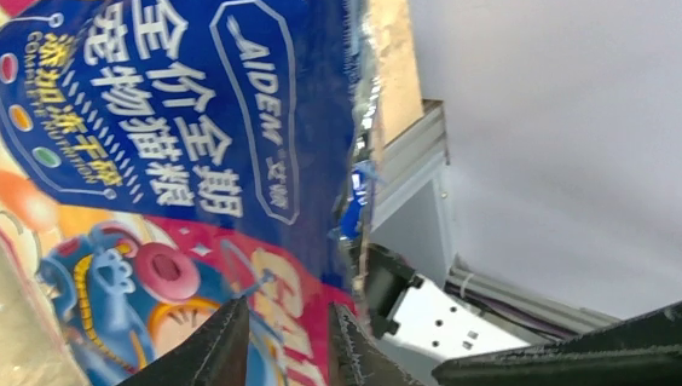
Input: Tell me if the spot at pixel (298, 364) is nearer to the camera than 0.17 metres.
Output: no
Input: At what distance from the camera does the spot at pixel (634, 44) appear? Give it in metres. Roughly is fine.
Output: approximately 0.52 metres
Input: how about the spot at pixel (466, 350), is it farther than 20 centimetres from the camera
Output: yes
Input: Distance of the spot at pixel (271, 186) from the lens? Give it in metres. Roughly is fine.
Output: approximately 0.19 metres
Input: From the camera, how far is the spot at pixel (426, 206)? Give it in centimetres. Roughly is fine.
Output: approximately 74 centimetres
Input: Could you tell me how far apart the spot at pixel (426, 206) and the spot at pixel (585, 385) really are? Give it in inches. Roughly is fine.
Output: approximately 23 inches
